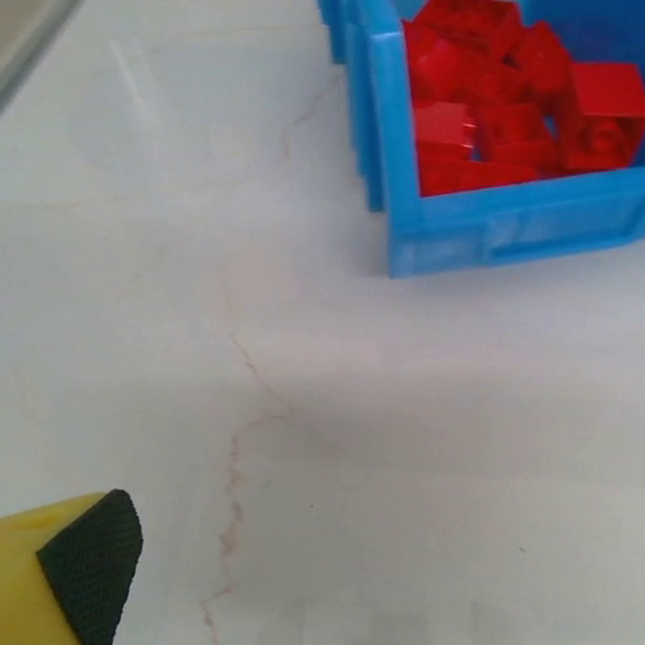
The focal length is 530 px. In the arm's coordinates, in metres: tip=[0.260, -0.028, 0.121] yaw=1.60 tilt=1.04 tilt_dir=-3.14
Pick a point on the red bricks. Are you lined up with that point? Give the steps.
Red bricks: at (518, 93)
Spot straight below the gripper: (384, 594)
Offset right in the picture ≈ 0.077 m
Offset up in the picture ≈ 0.249 m
Picture right, in the arm's axes = (cos(yaw), sin(yaw)) = (cos(1.60), sin(1.60)) = (-0.029, 1.000)
Picture up, in the arm's axes = (-sin(yaw), cos(yaw)) = (-1.000, -0.029)
Move = offset right × picture right + offset up × picture up = 0.077 × (-0.029, 1.000) + 0.249 × (-1.000, -0.029) = (-0.251, 0.070) m
Goal = tip + move = (0.260, -0.028) + (-0.251, 0.070) = (0.009, 0.042) m
Distance to move = √((-0.251)² + 0.070²) = 0.261 m
Lined up (within 0.02 m)? 0.261 ≥ 0.02, so no
